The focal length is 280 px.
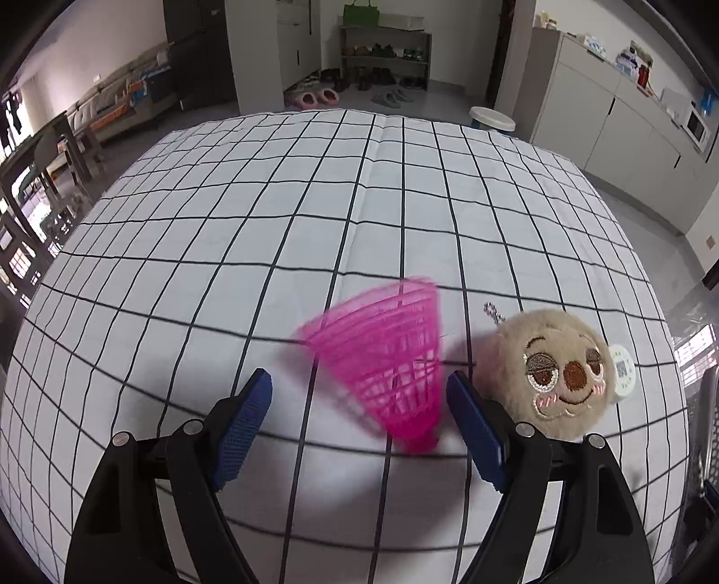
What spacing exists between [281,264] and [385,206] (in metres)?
0.09

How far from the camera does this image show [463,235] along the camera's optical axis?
0.18 meters

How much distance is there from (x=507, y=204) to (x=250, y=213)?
0.21 m

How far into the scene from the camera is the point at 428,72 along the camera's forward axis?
178.3cm

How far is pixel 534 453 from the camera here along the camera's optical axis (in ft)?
0.19

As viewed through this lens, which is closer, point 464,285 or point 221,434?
point 221,434

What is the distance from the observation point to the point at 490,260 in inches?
6.66

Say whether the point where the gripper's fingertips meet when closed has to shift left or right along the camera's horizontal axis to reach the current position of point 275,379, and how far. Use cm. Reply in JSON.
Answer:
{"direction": "left", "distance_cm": 4.0}

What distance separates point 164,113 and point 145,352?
2955 millimetres

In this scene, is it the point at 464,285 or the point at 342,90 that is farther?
the point at 342,90

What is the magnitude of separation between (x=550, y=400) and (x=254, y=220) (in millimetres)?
207

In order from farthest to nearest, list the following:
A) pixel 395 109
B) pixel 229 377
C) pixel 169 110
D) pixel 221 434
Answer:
pixel 169 110, pixel 395 109, pixel 229 377, pixel 221 434

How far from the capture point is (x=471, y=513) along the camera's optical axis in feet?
0.29

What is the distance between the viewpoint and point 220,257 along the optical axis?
6.53 inches

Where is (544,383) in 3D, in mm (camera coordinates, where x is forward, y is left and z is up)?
(86, -71, -32)

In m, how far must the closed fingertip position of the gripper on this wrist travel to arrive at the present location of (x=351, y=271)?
0.06

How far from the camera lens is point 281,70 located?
1.24 metres

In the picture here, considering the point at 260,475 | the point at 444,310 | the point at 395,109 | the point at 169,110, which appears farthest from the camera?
the point at 169,110

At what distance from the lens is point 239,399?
0.09 meters

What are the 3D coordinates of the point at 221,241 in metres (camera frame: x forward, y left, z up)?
(0.175, 0.098, 0.043)

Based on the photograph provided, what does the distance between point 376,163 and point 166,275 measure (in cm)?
19.9

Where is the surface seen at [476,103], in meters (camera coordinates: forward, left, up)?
(1.819, -1.033, 1.750)

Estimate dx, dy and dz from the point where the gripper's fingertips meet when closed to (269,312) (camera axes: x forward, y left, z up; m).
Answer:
(0.013, 0.049, 0.029)

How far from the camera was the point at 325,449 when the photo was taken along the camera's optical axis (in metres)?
0.11

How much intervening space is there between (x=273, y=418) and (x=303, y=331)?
4.6 cm

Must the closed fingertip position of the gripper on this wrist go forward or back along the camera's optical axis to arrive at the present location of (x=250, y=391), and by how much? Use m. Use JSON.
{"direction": "back", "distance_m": 0.039}

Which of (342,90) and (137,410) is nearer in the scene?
(137,410)
